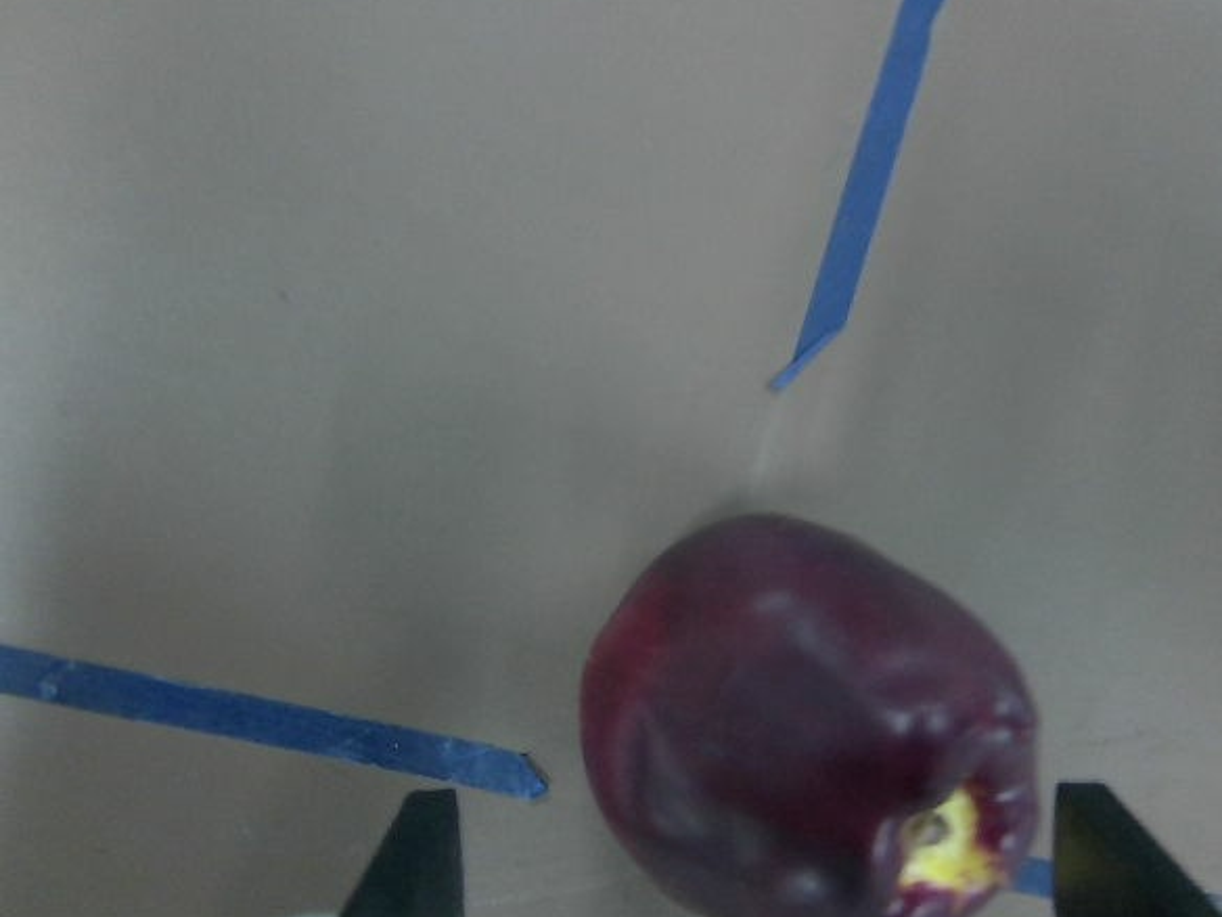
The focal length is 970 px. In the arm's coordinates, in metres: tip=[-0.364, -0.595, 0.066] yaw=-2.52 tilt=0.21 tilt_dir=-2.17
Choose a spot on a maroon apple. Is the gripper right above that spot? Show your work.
Maroon apple: at (806, 675)
Going straight down, the gripper lands at: (719, 761)
Gap right in the image ≈ 0.018 m
Gap up in the image ≈ 0.014 m
Image right, in the arm's axes = (cos(yaw), sin(yaw)) = (cos(-2.52), sin(-2.52)) = (-0.813, -0.582)
Image up, in the arm's axes = (-sin(yaw), cos(yaw)) = (0.582, -0.813)
Move = gap right × image right + gap up × image up = 0.018 × (-0.813, -0.582) + 0.014 × (0.582, -0.813) = (-0.006, -0.022) m
Target = tip + move = (-0.364, -0.595) + (-0.006, -0.022) = (-0.370, -0.617) m
Length of the move = √((-0.006)² + (-0.022)²) = 0.023 m
Lined up (within 0.02 m)? 0.023 ≥ 0.02, so no
